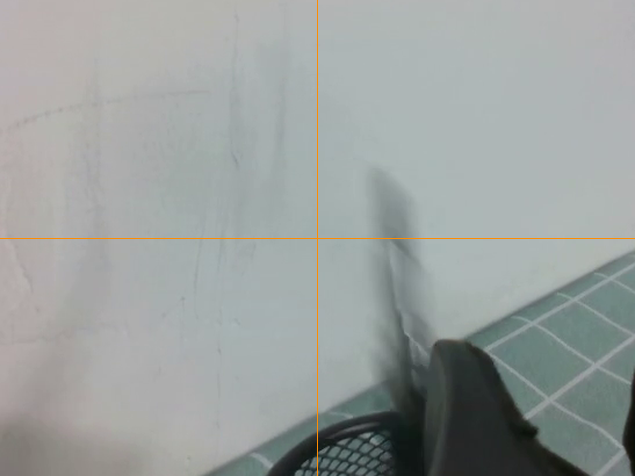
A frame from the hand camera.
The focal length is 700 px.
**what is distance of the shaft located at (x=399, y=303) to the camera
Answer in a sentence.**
The estimated depth of the shaft located at (x=399, y=303) from the camera is 32.3 centimetres.

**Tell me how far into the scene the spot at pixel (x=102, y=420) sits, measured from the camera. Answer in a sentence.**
The z-distance from the camera to the spot at pixel (x=102, y=420) is 22.9 centimetres.

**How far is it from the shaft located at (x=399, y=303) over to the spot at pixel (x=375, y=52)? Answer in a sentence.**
Measured point to point, the shaft located at (x=399, y=303) and the spot at pixel (x=375, y=52) are 12.3 centimetres apart.

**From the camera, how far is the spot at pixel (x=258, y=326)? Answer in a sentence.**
The scene depth at the spot at pixel (x=258, y=326) is 26.2 centimetres.

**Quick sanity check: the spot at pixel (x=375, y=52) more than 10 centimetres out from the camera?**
yes

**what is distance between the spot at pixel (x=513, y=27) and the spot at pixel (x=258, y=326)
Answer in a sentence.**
The distance from the spot at pixel (x=513, y=27) to the spot at pixel (x=258, y=326) is 16.1 centimetres.

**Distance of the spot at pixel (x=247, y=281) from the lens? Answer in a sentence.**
Along the camera's viewing axis, the spot at pixel (x=247, y=281) is 24.8 centimetres out.

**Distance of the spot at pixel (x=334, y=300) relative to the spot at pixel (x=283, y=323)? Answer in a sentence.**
A straight line from the spot at pixel (x=283, y=323) to the spot at pixel (x=334, y=300) would be 2.7 centimetres long.

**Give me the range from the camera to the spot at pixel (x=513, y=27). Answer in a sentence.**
From the viewpoint of this photo, the spot at pixel (x=513, y=27) is 29.6 centimetres away.

